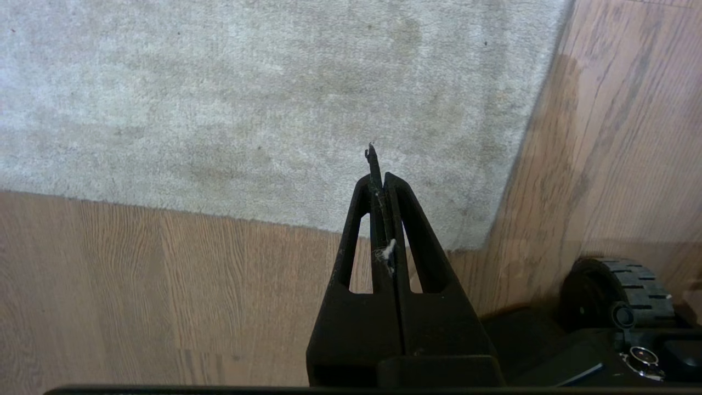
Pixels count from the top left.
Question: How much distance separates the camera from the spot at 490,85, in inches? Number only.
Answer: 17

Question: how far away is the spot at 544,269 from the camera in this shot
I need it in inches. Number only.
Answer: 21

Question: How far does the spot at 33,136 lie from the point of view of this shot, in inches? Number only.
Answer: 19

Question: Depth to the spot at 180,61, please. I need it in inches. Number only.
Answer: 17

Question: Does the spot at 273,354 appear closer to the camera than the spot at 553,357 in this picture?
Answer: no

Question: how about the spot at 216,22, is it farther than 7 in from the camera
Answer: yes

Question: Estimate the real-world distance between the spot at 553,357 and the spot at 490,85. I need it in inches. Number only.
Answer: 12

